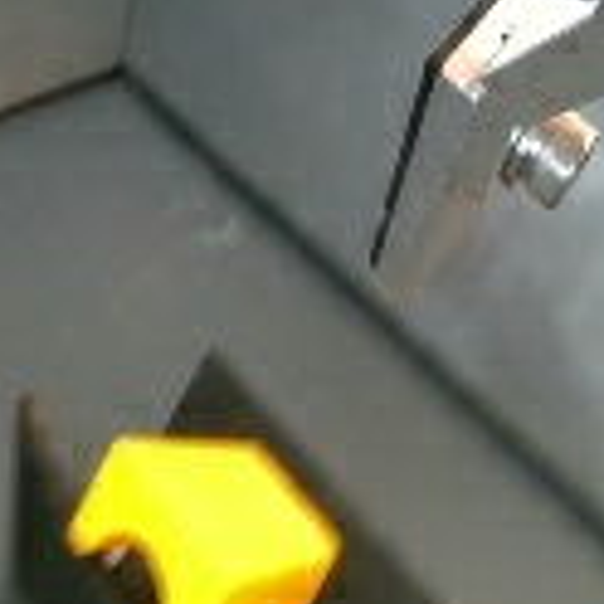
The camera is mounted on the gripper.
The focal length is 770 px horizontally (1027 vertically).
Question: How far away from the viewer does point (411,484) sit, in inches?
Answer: The camera is 14.8 in from point (411,484).

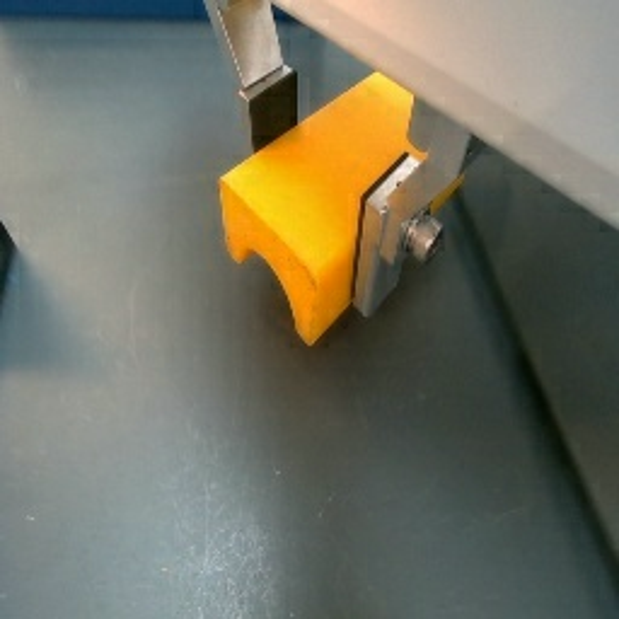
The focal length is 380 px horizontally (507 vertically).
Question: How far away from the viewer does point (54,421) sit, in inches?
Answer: The camera is 5.2 in from point (54,421).

